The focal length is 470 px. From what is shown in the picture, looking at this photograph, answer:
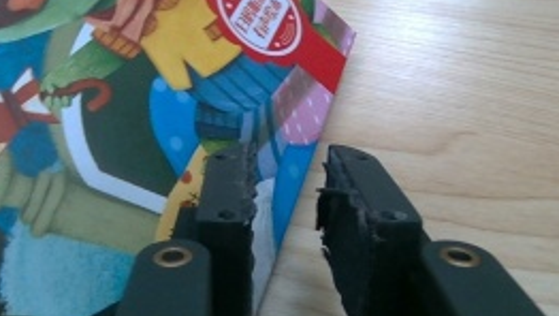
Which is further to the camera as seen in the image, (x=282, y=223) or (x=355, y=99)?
(x=355, y=99)

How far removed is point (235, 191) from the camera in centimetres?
7.7

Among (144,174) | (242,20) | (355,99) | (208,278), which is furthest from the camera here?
(355,99)

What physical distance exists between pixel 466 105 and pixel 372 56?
3.8cm

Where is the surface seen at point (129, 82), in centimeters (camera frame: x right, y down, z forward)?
(-3.8, -1.9, 11.4)

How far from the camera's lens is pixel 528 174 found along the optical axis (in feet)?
0.48

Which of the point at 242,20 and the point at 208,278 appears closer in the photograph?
the point at 208,278

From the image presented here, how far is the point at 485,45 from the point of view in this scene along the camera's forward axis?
7.15 inches

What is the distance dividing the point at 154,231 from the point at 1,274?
3.0 centimetres

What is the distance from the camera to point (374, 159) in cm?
9.1

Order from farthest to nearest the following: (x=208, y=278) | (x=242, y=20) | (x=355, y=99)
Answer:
(x=355, y=99), (x=242, y=20), (x=208, y=278)

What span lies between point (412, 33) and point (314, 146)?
7.4 cm

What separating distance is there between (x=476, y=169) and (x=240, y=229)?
10.1cm

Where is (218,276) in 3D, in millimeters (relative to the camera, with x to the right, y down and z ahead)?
(-9, 18, 70)

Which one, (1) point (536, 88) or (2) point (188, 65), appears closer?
(2) point (188, 65)

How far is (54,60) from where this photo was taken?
105 mm

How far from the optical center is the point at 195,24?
12.9 cm

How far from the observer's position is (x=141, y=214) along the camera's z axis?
9.8cm

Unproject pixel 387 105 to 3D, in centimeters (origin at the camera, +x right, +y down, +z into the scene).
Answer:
(3.6, -1.8, 16.0)

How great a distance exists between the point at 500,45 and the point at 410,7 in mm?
38

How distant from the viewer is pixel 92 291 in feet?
0.28

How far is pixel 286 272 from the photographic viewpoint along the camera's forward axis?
0.12m

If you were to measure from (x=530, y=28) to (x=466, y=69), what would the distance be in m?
0.04
